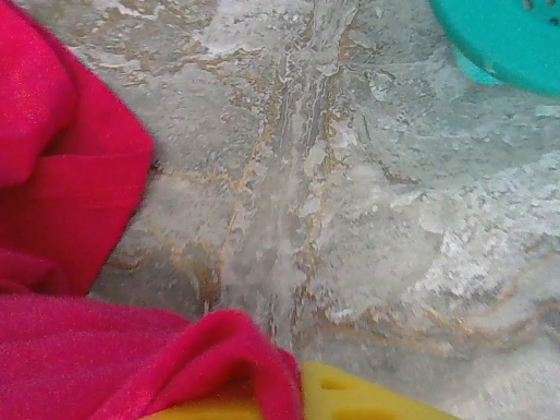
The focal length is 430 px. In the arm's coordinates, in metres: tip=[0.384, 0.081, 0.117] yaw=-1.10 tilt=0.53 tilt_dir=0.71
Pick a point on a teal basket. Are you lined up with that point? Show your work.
Teal basket: at (546, 28)
Where the gripper would land: (322, 318)
Error right in the picture ≈ 0.053 m
Error up in the picture ≈ 0.073 m
Picture right, in the arm's axes = (cos(yaw), sin(yaw)) = (cos(-1.10), sin(-1.10)) = (0.454, -0.891)
Picture up, in the arm's axes = (-sin(yaw), cos(yaw)) = (0.891, 0.454)
Move = error right × picture right + error up × picture up = 0.053 × (0.454, -0.891) + 0.073 × (0.891, 0.454) = (0.089, -0.014) m
Target = tip + move = (0.384, 0.081) + (0.089, -0.014) = (0.473, 0.067) m
Distance to move = √(0.089² + (-0.014)²) = 0.090 m
Lined up (within 0.02 m)? 0.090 ≥ 0.02, so no
